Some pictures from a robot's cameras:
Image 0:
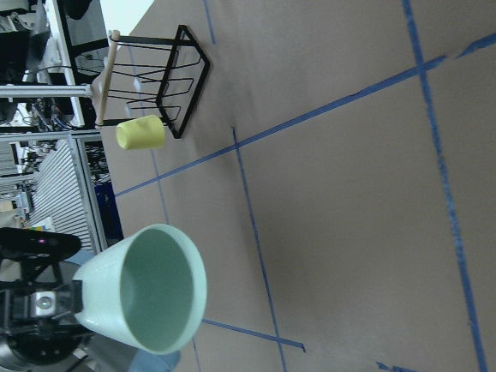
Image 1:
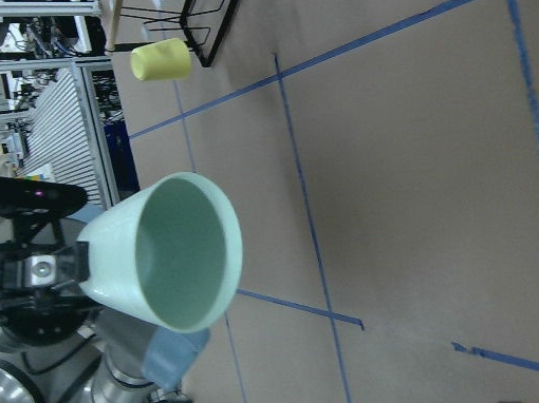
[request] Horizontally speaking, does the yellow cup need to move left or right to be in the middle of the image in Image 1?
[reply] Right.
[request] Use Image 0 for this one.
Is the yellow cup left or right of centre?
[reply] Left.
